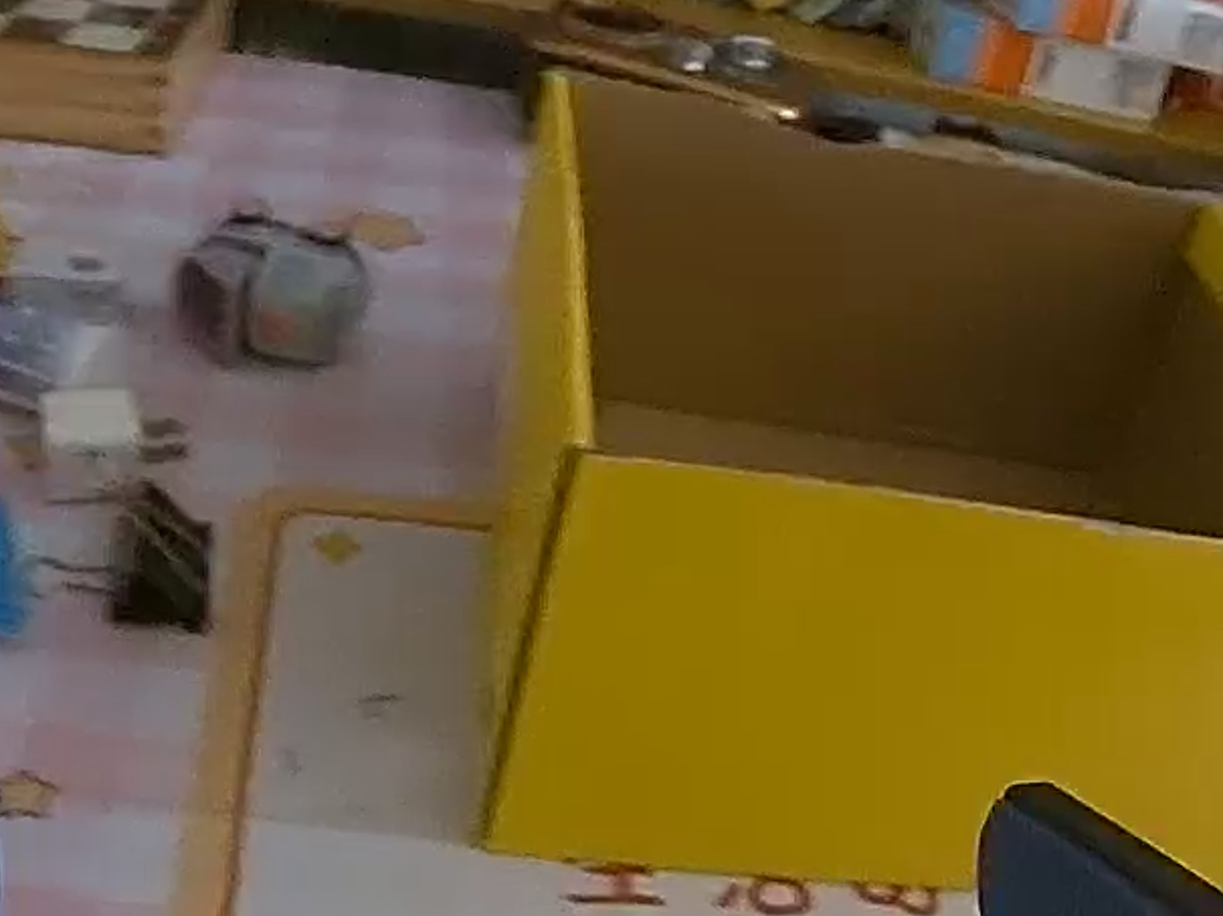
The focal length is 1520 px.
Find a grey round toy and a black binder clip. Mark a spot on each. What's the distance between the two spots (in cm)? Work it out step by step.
Grey round toy: at (271, 292), depth ~ 49.3 cm
Black binder clip: at (160, 561), depth ~ 40.4 cm
Offset across the image ~ 8.3 cm
Depth offset = 49.3 - 40.4 = 8.9 cm
Straight-line distance = sqrt(offset across the image**2 + depth offset**2) = sqrt(8.3**2 + 8.9**2) = 12.2 cm
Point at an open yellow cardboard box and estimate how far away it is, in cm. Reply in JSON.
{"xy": [914, 662], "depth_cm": 31.3}
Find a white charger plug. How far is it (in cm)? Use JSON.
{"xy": [89, 429], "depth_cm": 42.4}
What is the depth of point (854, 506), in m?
0.290
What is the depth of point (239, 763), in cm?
36.2
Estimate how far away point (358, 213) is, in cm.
62.1
